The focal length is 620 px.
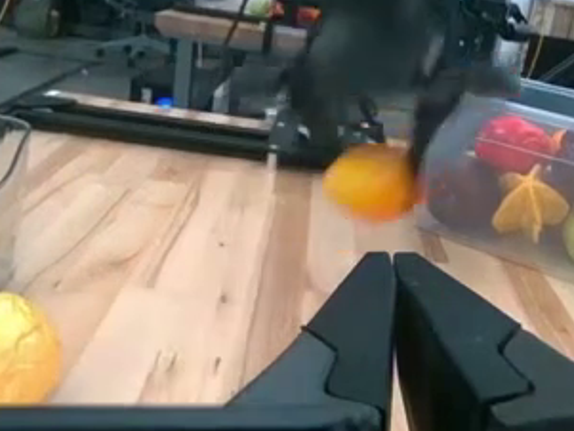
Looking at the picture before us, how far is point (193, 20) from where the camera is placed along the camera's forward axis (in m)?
2.019

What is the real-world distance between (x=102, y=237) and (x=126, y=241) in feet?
0.071

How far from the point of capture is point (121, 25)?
4.587 m

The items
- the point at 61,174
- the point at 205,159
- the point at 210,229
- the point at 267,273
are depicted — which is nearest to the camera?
the point at 267,273

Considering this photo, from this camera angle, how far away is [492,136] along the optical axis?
1.818 ft

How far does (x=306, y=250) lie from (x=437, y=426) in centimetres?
47.6

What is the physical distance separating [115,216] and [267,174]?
0.681ft

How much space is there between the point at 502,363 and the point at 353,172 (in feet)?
1.189

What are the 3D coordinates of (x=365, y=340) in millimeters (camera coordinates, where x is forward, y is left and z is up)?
(72, -9, -14)

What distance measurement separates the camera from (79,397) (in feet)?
1.168

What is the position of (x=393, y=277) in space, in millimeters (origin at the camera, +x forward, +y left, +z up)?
(93, -16, -9)

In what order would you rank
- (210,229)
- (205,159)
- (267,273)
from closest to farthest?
(267,273) → (210,229) → (205,159)

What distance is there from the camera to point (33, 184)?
62.1 cm

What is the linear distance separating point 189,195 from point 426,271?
55.8 centimetres

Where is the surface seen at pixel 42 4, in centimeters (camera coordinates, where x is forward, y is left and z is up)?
(457.9, 177.8, 154.7)

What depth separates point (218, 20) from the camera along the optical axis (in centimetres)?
200.4

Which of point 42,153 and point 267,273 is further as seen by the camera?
point 42,153

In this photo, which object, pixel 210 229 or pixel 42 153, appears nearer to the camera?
pixel 210 229

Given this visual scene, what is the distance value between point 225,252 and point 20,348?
242 mm

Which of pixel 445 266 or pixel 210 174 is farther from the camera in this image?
pixel 210 174

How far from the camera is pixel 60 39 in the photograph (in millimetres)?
4676

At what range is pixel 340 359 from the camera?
0.068 metres

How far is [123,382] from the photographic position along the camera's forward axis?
0.371 meters
